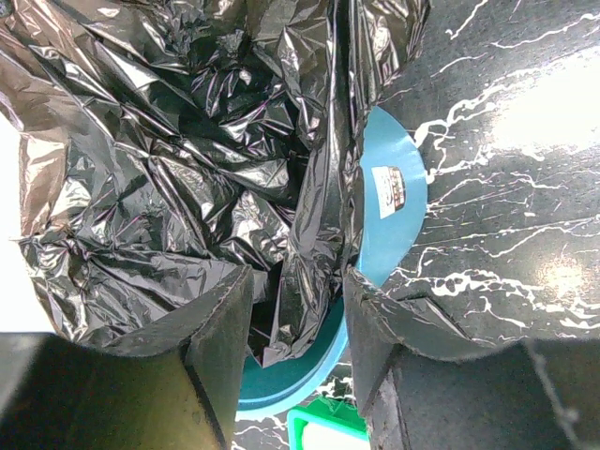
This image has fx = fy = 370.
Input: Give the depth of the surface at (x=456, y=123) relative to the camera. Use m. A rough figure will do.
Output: about 0.38 metres
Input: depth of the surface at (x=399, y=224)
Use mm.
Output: about 265 millimetres
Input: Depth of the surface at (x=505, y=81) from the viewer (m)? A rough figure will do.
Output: about 0.35 metres
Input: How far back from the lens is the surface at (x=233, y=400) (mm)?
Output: about 110 millimetres
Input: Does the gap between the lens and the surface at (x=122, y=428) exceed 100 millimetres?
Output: no
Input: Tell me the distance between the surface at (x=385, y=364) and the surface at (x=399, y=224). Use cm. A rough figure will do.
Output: about 20 centimetres
